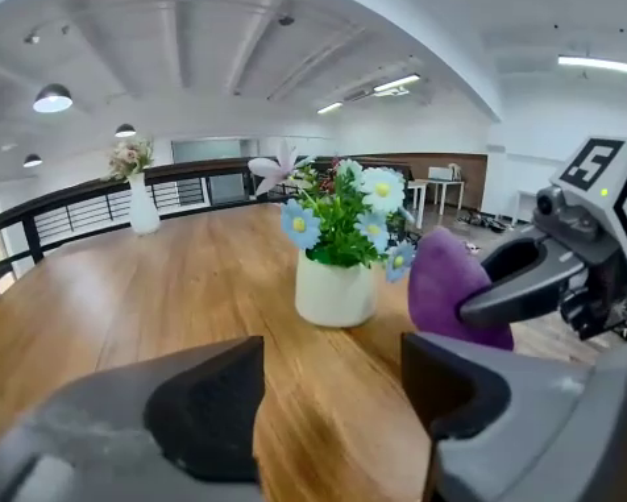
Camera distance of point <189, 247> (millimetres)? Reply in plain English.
Seen from the camera, point <189, 247> lies at a depth of 464 mm.
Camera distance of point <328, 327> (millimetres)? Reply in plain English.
Seen from the camera, point <328, 327> lies at a depth of 229 mm.
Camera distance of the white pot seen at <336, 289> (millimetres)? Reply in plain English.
Seen from the camera, the white pot seen at <336, 289> lies at a depth of 201 mm.
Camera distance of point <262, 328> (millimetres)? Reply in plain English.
Seen from the camera, point <262, 328> lies at a depth of 229 mm.
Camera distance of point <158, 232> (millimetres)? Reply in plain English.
Seen from the camera, point <158, 232> lies at a depth of 583 mm.
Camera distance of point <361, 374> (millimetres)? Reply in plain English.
Seen from the camera, point <361, 374> lies at a depth of 169 mm.
